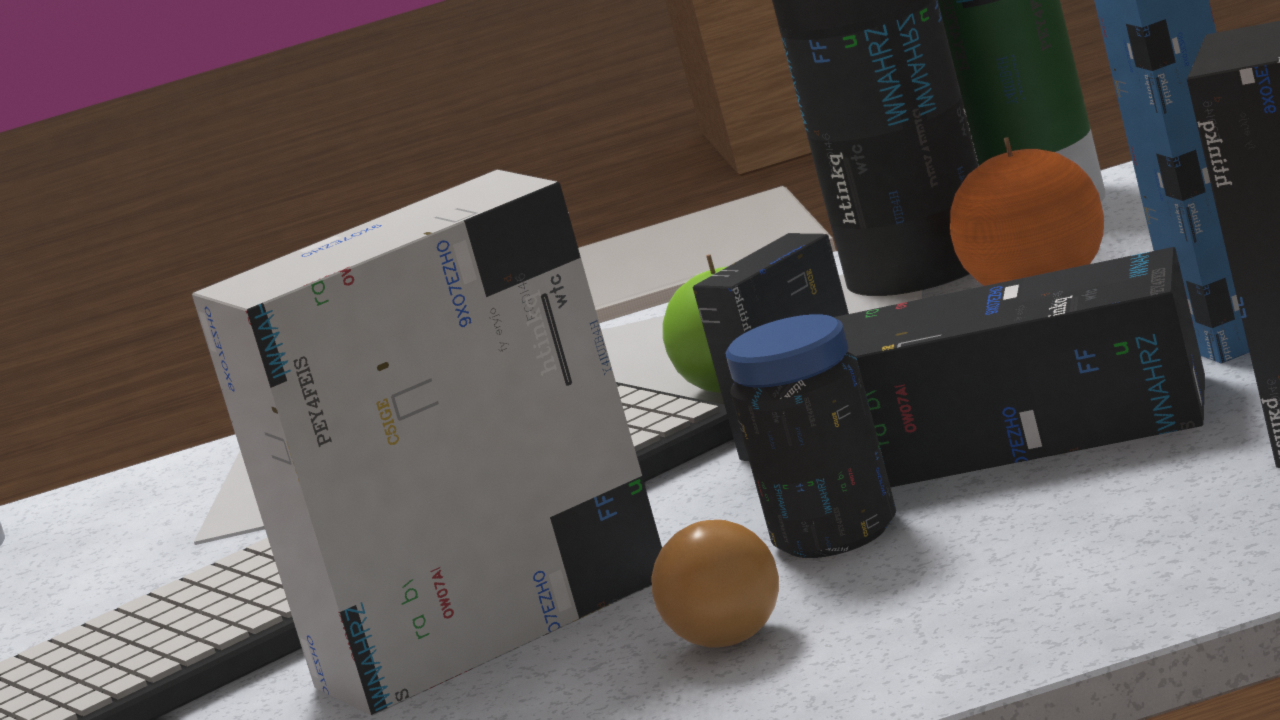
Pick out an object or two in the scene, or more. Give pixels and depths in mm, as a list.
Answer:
- ball (715, 583): 1750 mm

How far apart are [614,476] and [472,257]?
0.130m

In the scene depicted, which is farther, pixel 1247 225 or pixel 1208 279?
pixel 1208 279

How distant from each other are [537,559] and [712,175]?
3.310m

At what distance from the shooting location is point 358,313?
5.855 feet

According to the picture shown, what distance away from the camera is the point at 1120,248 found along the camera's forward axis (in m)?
2.184

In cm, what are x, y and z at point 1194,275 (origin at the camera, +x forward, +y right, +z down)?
(195.5, 27.1, -4.1)

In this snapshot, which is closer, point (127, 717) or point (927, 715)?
point (927, 715)

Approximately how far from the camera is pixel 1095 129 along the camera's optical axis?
4868 mm

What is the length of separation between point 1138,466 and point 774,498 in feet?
0.559

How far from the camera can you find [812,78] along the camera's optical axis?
7.148ft

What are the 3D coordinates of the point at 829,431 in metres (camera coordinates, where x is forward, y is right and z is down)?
(1.832, 0.087, 0.033)

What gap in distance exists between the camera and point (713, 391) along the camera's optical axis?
210.6 centimetres

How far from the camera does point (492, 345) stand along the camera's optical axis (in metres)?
1.820

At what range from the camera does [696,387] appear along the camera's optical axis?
2142mm

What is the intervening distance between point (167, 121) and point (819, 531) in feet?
15.034

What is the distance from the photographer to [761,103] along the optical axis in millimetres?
5073
